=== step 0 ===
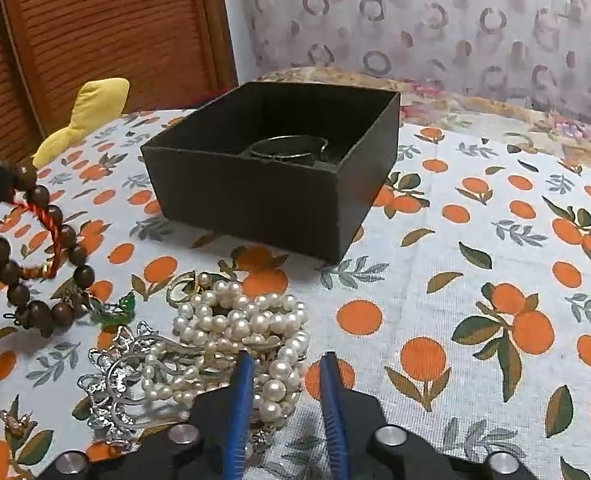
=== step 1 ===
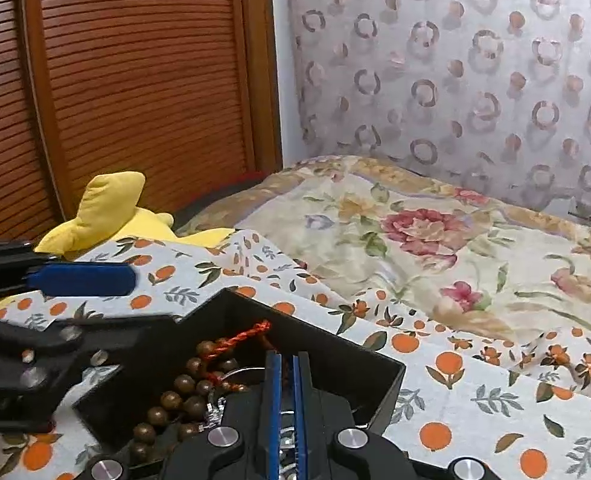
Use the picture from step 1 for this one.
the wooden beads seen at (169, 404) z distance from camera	20.3 cm
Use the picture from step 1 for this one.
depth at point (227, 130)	119.9 cm
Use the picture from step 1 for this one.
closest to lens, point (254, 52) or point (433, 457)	Point (433, 457)
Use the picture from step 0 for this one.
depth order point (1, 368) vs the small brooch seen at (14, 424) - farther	Point (1, 368)
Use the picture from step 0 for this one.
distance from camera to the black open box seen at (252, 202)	19.6 cm
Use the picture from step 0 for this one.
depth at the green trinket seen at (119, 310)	18.5 cm
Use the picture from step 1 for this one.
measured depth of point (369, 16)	171.2 cm
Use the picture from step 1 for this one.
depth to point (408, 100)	182.7 cm
